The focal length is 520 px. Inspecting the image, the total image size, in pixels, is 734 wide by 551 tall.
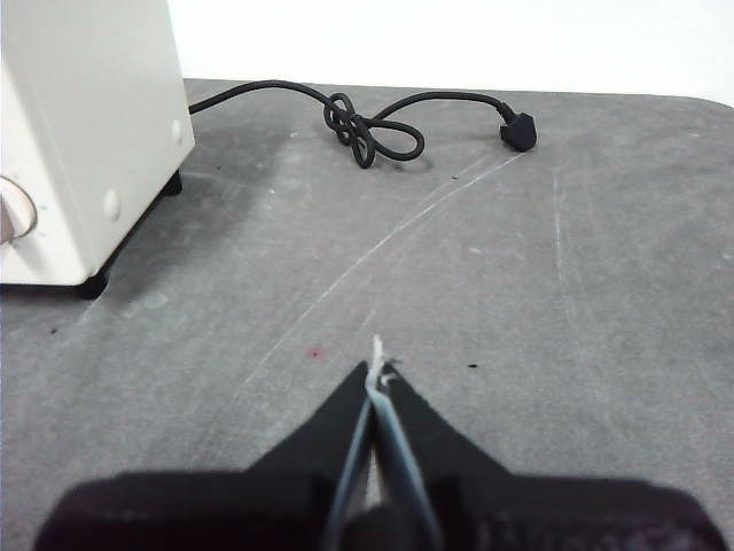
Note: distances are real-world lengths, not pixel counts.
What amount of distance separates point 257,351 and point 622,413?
194 mm

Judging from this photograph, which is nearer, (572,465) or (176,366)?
(572,465)

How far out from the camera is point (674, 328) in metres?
0.313

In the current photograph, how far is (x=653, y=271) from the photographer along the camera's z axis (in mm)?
362

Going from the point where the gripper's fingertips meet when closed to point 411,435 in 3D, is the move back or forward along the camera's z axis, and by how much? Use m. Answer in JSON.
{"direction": "back", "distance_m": 0.044}

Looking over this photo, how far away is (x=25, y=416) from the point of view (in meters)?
0.250

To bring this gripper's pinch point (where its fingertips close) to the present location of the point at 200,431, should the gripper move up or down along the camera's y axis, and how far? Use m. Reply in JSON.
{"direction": "down", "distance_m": 0.049}

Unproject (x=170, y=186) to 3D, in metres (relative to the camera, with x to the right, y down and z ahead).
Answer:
(-0.171, -0.072, 0.430)

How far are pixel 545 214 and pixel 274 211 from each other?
222 millimetres

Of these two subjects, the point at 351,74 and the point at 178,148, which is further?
the point at 351,74

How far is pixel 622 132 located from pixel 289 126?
372 millimetres

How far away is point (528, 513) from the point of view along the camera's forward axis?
2.06 inches

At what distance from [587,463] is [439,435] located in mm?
181

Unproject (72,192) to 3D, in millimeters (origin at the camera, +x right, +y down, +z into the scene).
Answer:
(-160, -43, 273)

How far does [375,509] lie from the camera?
161mm

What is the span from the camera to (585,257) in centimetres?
37.4

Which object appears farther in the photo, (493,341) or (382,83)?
(382,83)

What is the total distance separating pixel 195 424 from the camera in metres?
0.250

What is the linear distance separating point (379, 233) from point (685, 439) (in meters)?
0.236

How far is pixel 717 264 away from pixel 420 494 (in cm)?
37.9

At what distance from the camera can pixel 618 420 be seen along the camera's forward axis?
0.257 m

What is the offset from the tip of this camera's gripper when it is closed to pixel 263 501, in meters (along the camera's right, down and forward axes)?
(-0.011, -0.003, -0.081)

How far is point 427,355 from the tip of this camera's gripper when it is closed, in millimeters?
162

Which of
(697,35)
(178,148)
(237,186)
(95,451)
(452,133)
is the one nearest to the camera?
(95,451)

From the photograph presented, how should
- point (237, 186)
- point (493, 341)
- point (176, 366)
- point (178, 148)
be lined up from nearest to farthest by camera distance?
point (176, 366) → point (493, 341) → point (178, 148) → point (237, 186)

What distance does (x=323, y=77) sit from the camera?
2.337 ft

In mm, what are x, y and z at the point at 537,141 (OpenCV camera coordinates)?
(173, -142, 556)
